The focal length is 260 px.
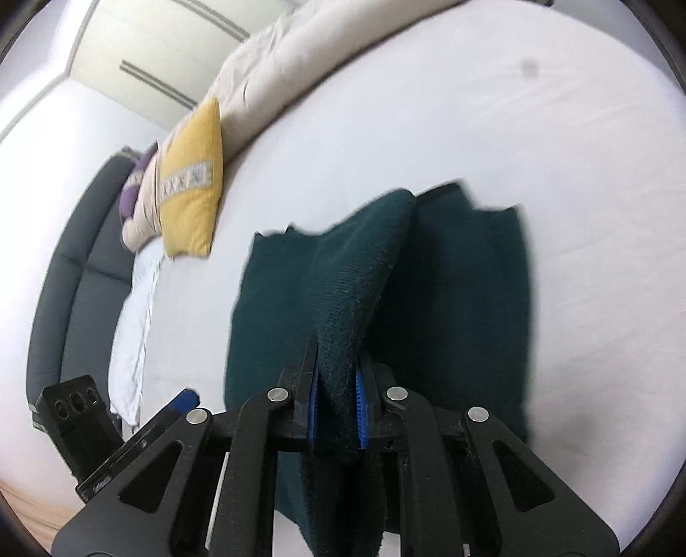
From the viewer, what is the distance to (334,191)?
0.287 m

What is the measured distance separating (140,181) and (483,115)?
1264mm

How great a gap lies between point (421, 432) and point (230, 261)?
1.392 feet

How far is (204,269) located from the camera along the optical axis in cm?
51.3

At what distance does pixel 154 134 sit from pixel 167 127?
0.534 feet

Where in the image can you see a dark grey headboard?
(72, 291)

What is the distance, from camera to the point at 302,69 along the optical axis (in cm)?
40.6

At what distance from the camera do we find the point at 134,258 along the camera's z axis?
1155mm

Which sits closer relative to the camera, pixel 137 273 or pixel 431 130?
pixel 431 130

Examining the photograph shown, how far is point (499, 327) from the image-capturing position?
0.132 meters

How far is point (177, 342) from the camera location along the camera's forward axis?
20.17 inches

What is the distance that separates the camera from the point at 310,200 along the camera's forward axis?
0.316 metres

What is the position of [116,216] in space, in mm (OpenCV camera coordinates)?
(-1298, -379, 1133)

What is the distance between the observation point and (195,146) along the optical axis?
19.18 inches

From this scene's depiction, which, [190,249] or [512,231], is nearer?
[512,231]

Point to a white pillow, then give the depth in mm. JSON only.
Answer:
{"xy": [132, 325], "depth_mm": 900}

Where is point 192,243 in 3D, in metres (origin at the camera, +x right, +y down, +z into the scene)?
(-0.317, -0.082, 0.526)

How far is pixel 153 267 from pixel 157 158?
475 millimetres
